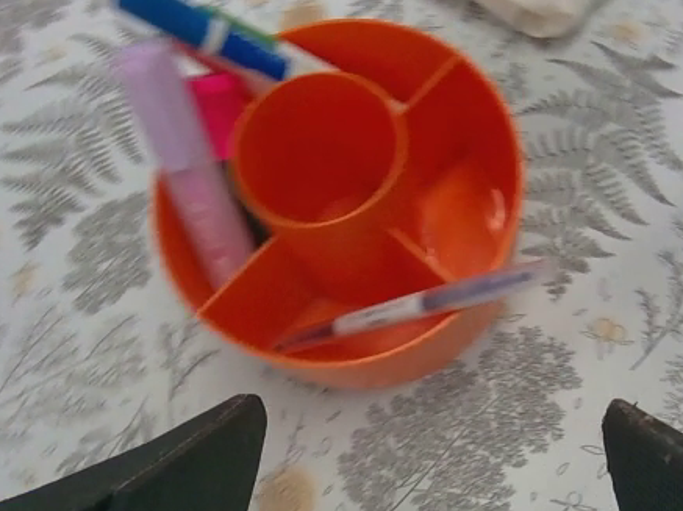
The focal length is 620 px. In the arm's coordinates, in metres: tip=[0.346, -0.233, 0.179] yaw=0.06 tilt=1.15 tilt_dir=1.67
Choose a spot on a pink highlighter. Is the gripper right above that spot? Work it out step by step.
Pink highlighter: pixel (160, 97)
Spot straight below the gripper: (460, 461)
Error right in the image ~ -0.103 m
Error up in the image ~ 0.119 m
Image right, in the arm's axes = (cos(yaw), sin(yaw)) = (cos(0.06), sin(0.06)) = (0.998, 0.060)
Image up, in the arm's axes = (-sin(yaw), cos(yaw)) = (-0.060, 0.998)
Move = error right * image right + error up * image up = -0.103 * (0.998, 0.060) + 0.119 * (-0.060, 0.998) = (-0.110, 0.113) m
Goal = tip + move = (0.346, -0.233) + (-0.110, 0.113) = (0.236, -0.120) m
Length of the move = sqrt((-0.110)**2 + 0.113**2) = 0.158 m
Lined up (within 0.02 m)? 0.158 >= 0.02, so no
